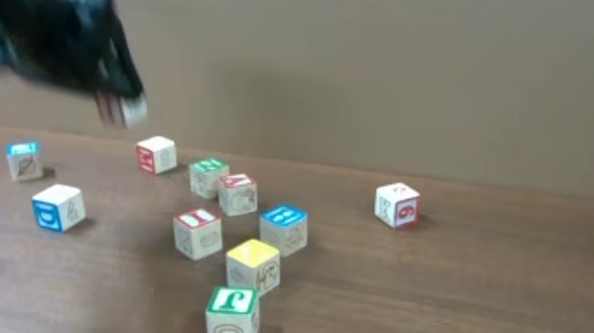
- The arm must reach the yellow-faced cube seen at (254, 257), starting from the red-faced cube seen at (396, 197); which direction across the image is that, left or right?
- Left.
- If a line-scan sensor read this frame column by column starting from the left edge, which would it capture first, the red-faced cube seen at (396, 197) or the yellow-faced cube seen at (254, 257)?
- The yellow-faced cube.
